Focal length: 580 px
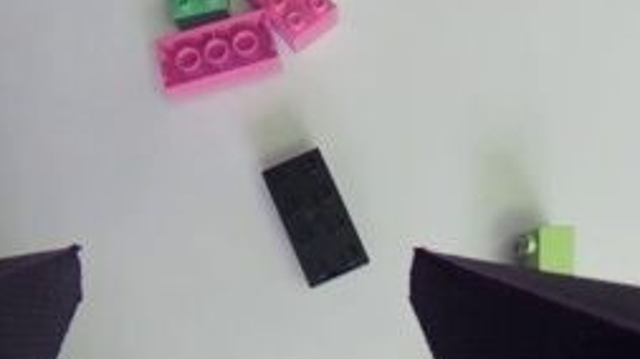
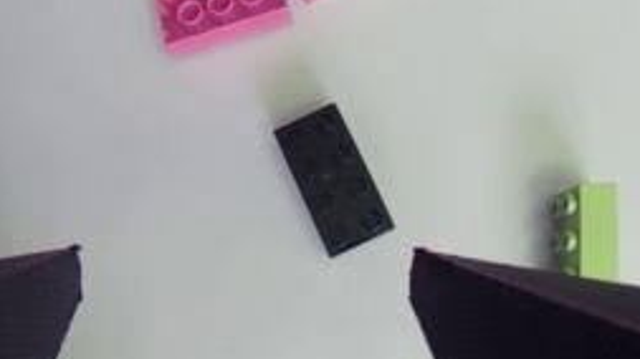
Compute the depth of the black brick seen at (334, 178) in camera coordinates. 25.0 centimeters.
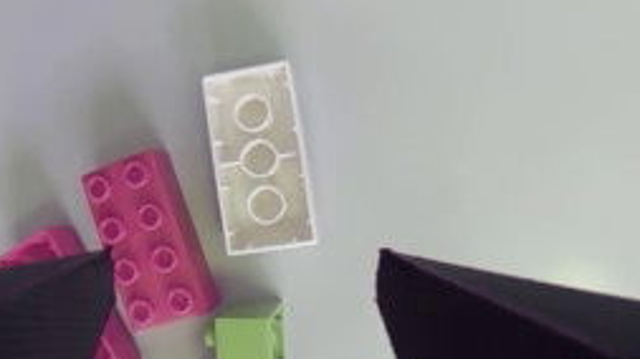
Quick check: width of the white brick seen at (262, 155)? 3.1 centimeters.
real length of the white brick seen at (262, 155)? 6.4 centimeters.
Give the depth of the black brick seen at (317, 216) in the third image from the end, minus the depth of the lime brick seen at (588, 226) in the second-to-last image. 6.5 centimeters.
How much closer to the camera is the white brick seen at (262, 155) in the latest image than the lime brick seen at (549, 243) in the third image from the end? 4.1 centimeters.
